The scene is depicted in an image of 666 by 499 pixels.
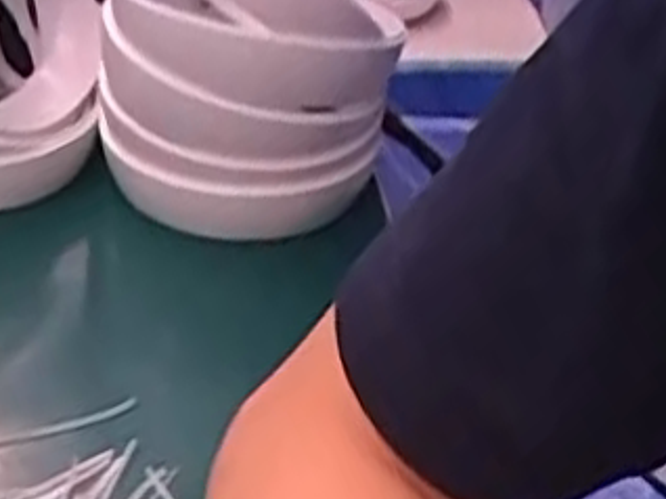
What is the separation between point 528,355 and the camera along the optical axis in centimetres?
30.4

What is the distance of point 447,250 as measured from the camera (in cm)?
31.2

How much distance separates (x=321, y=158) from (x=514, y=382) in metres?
0.23

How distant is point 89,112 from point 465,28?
1.04 meters

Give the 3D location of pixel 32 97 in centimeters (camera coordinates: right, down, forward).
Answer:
(-13.0, -6.6, 55.0)

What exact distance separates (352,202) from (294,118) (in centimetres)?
5.4

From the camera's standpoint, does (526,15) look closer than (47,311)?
No

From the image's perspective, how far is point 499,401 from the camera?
310 mm

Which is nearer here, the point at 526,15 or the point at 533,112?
the point at 533,112

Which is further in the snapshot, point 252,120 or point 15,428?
point 252,120

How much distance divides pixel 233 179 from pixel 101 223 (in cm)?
6.2

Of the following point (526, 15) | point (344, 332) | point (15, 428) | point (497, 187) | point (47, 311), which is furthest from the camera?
point (526, 15)

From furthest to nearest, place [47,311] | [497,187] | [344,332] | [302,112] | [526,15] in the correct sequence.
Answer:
[526,15] → [302,112] → [47,311] → [344,332] → [497,187]

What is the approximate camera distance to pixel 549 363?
0.990 ft

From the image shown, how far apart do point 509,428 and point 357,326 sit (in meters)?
0.05

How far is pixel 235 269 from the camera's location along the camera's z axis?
1.626 feet

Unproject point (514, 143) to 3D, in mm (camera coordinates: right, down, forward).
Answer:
(41, -24, 297)

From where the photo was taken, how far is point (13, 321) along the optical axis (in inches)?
18.27

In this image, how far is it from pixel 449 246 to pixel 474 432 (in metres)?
0.05

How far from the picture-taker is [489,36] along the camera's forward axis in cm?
158.6

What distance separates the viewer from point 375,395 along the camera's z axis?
32.4 centimetres

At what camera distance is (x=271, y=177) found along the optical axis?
1.678ft

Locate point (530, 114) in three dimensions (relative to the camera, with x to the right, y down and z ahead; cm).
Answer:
(4.5, -3.1, 29.9)
